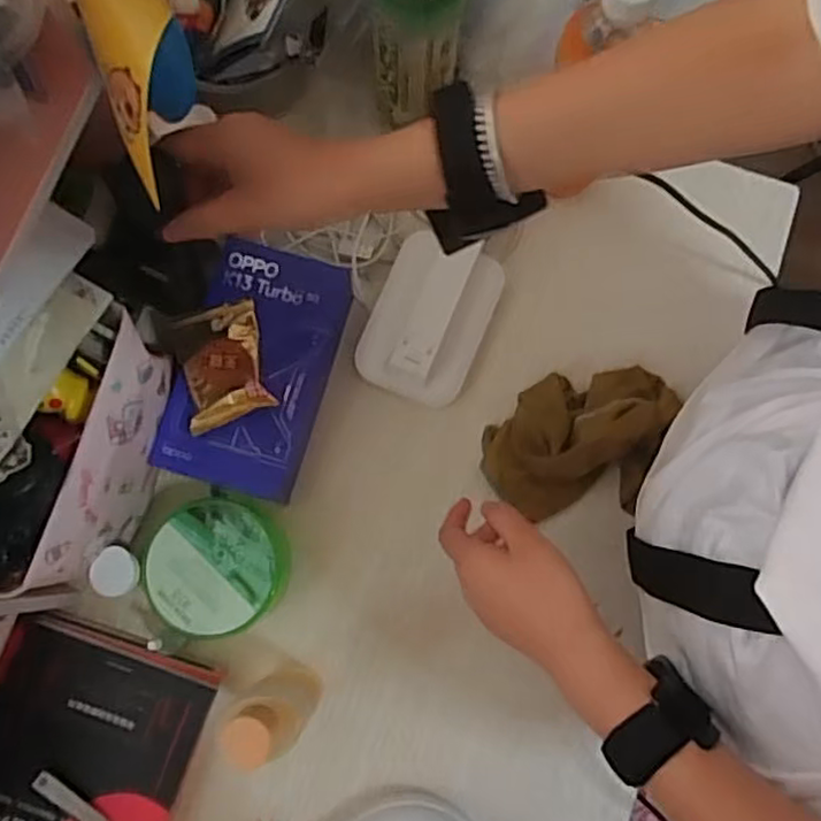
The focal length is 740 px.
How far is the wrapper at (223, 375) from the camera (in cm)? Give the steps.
Edges: (208, 309), (235, 420)
Actual span ≈ 8.3 cm
Apparent span = √((235 - 208)² + (420 - 309)²) = 114 px
Distance = focal length × actual span / apparent span = 740 × 8.3 / 114 = 53.9 cm
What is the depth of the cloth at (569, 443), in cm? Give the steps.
Edges: (481, 440), (662, 440)
Actual span ≈ 14.0 cm
Apparent span = 662 - 481 = 181 px
Distance = focal length × actual span / apparent span = 740 × 14.0 / 181 = 57.2 cm
